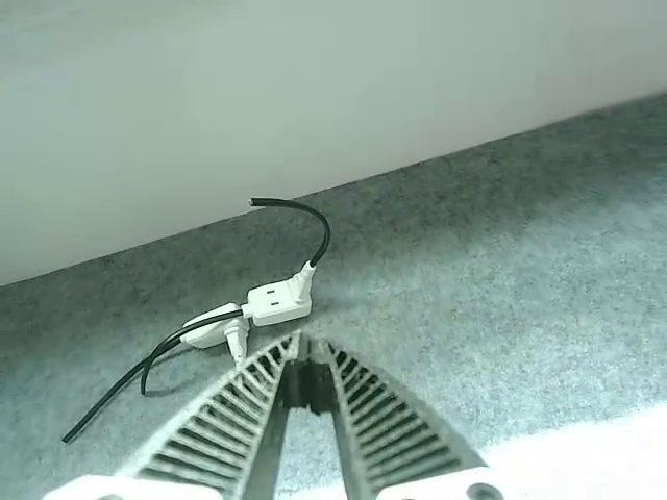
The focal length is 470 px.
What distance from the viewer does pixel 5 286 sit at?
49.8cm

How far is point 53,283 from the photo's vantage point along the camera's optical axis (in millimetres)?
486

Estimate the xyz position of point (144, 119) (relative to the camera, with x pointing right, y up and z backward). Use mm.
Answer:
(-158, 103, -370)

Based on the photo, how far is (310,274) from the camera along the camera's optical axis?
37.2cm

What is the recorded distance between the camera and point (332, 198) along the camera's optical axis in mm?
463

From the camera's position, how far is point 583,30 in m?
0.377

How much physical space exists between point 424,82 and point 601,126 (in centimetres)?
18.1

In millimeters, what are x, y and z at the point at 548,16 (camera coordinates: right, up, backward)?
(155, 179, -360)

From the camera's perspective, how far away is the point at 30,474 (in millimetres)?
388

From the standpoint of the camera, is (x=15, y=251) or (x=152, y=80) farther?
(x=15, y=251)

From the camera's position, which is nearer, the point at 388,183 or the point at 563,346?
the point at 563,346

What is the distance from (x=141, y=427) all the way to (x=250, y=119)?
10.63 inches

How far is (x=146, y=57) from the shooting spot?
1.080 feet

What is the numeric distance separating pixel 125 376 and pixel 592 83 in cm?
48.7

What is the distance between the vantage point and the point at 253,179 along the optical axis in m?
0.446

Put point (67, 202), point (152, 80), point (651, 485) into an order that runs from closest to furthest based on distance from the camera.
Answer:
point (651, 485)
point (152, 80)
point (67, 202)

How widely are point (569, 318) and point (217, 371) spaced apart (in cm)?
28.7

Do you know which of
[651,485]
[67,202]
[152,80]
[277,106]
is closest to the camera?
[651,485]

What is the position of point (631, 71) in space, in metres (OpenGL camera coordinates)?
(0.255, 0.161, -0.420)

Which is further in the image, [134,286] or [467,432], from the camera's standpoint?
[134,286]

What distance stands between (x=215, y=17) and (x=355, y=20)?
3.81 inches

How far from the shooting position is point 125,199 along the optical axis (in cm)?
43.7

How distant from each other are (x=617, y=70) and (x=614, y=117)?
44 millimetres
